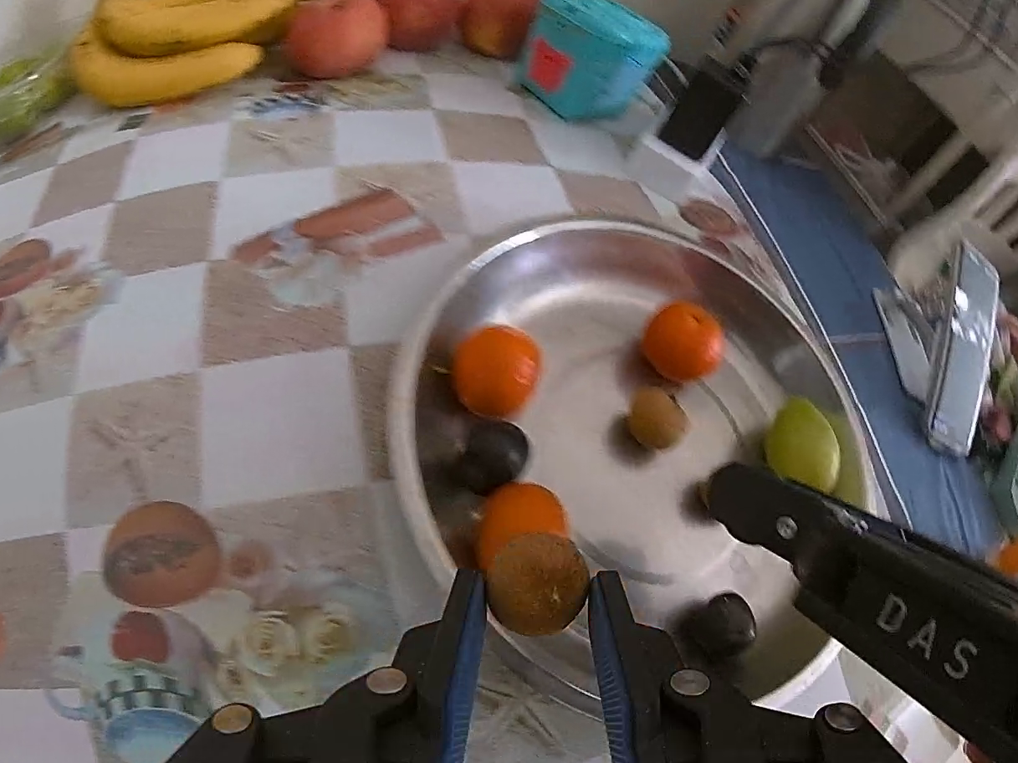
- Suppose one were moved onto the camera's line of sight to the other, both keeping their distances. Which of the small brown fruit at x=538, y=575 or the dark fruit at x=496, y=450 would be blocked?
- The dark fruit.
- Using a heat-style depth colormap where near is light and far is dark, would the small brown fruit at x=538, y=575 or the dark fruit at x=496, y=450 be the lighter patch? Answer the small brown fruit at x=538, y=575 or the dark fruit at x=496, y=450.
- The small brown fruit.
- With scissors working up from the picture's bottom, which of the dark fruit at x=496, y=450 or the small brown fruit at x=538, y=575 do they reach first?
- The small brown fruit.
